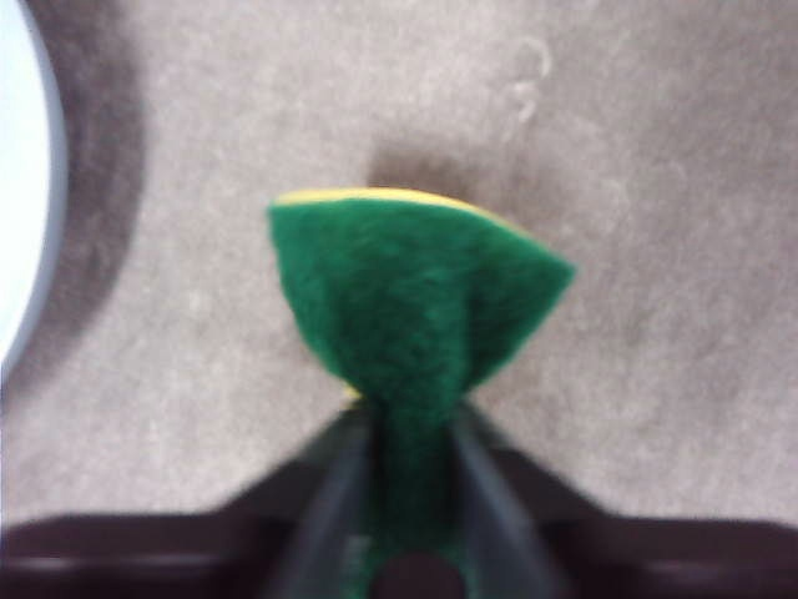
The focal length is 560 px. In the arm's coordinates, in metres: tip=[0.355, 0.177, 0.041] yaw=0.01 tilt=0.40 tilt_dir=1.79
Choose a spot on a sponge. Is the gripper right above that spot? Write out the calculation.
Sponge: pixel (412, 300)
Spot straight below the gripper: (416, 388)
Offset right in the image ≈ 0.001 m
Offset up in the image ≈ 0.025 m
Image right, in the arm's axes = (cos(yaw), sin(yaw)) = (cos(0.01), sin(0.01)) = (1.000, 0.010)
Image up, in the arm's axes = (-sin(yaw), cos(yaw)) = (-0.010, 1.000)
Move = offset right · image right + offset up · image up = 0.001 · (1.000, 0.010) + 0.025 · (-0.010, 1.000) = (0.001, 0.025) m
New position = tip + move = (0.355, 0.177) + (0.001, 0.025) = (0.356, 0.202) m
Distance to move = √(0.001² + 0.025²) = 0.025 m
Lined up (within 0.02 m)? 0.025 ≥ 0.02, so no
